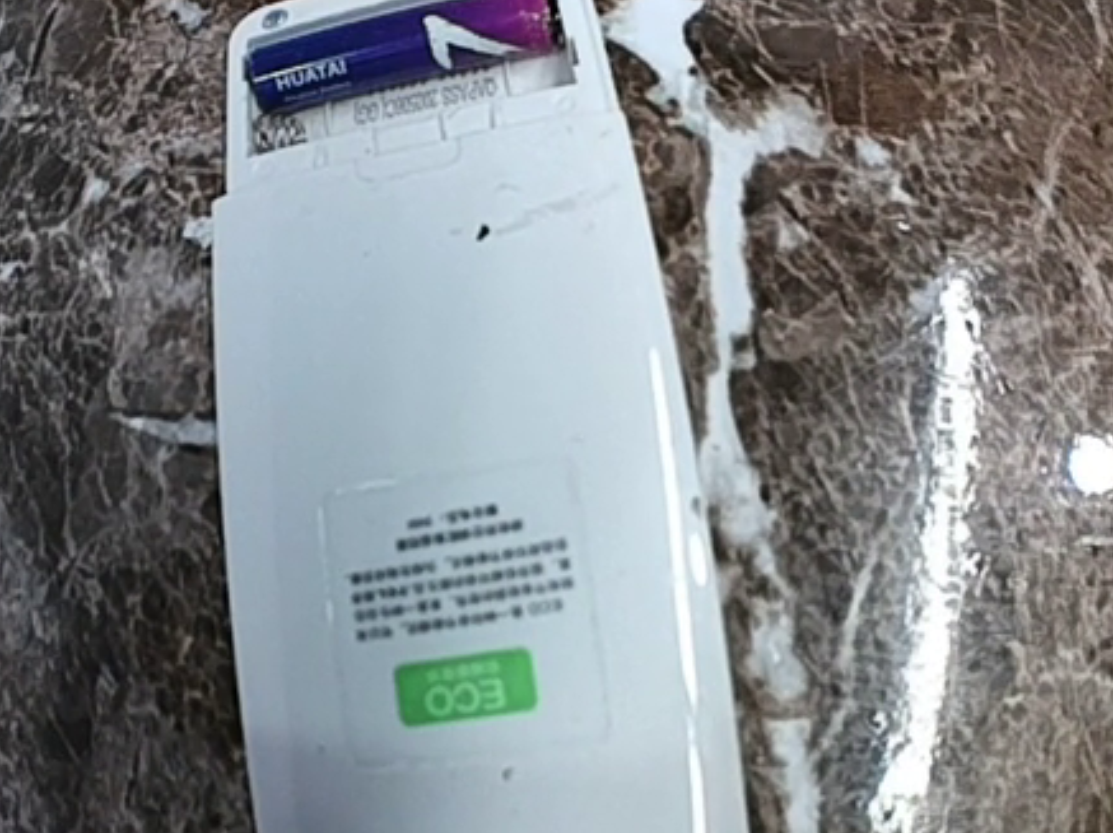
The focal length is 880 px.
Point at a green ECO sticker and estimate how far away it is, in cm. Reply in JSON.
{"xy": [492, 683], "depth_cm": 9.0}
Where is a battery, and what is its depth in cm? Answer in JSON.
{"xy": [474, 29], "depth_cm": 10.9}
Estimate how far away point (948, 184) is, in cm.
10.6
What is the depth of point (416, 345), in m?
0.097
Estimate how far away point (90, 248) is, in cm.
12.8
